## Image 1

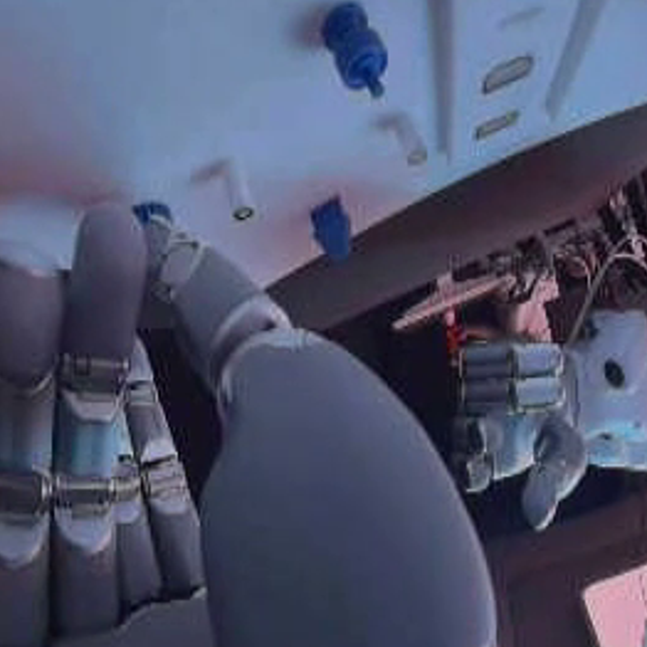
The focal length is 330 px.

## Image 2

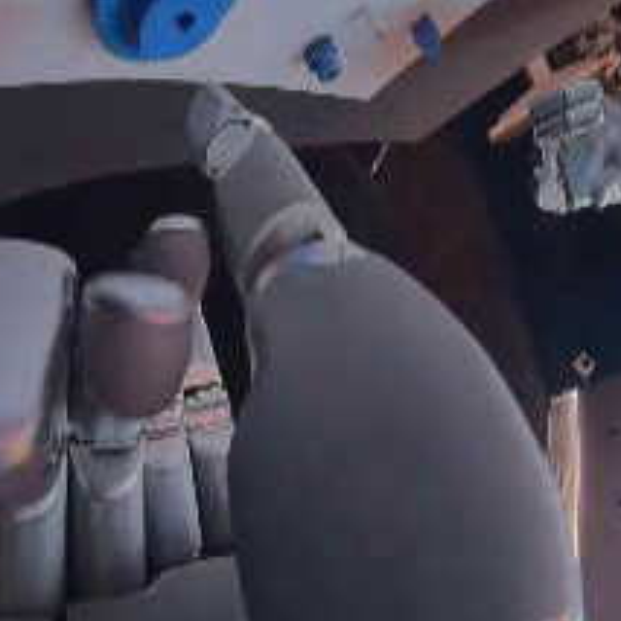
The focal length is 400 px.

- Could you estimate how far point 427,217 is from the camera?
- About 1688 mm.
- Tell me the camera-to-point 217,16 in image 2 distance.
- About 136 mm.
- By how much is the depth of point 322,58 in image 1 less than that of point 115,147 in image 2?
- 129 mm.
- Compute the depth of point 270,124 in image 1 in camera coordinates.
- About 112 mm.
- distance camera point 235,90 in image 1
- About 91 mm.
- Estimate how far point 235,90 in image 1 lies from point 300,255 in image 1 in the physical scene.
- About 157 mm.
